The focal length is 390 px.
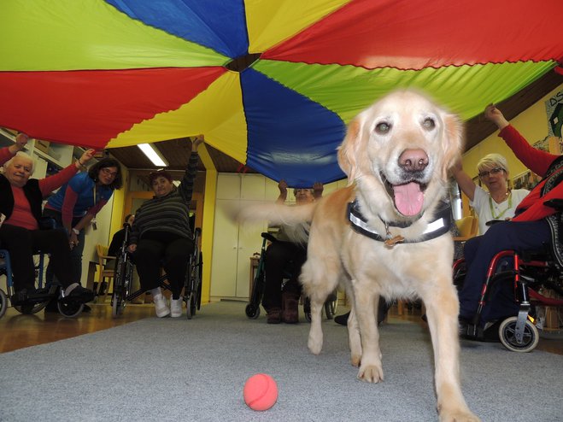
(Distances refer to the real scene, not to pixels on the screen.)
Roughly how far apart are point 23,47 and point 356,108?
246 centimetres

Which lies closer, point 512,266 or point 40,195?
point 512,266

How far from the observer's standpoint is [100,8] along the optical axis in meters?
2.24

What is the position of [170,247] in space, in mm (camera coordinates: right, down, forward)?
(-1116, 365, 3970)

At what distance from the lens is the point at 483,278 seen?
250 cm

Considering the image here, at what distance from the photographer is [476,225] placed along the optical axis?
5.31m

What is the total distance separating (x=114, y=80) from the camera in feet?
9.38

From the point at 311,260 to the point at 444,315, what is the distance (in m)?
1.25

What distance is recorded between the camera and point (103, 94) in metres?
2.99

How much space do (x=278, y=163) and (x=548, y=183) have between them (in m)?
2.44

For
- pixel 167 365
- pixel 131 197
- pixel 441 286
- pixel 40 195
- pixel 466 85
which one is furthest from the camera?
pixel 131 197

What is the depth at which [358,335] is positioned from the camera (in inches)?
80.0

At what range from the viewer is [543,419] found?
114 centimetres

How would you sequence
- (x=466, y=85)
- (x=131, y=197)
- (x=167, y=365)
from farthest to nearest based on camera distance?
(x=131, y=197) → (x=466, y=85) → (x=167, y=365)

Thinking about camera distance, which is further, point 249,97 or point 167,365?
point 249,97

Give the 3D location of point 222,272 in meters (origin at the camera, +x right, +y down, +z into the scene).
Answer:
(-1.53, 1.59, 10.28)

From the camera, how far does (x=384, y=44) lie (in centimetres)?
252

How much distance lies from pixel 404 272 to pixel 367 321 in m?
0.34

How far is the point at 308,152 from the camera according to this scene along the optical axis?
3.94 metres

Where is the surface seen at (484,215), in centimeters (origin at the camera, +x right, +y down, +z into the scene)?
(182, 4, 353)

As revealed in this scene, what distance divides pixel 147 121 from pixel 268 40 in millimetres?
1529

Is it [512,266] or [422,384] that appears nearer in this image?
[422,384]

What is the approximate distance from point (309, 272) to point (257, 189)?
8.31 meters
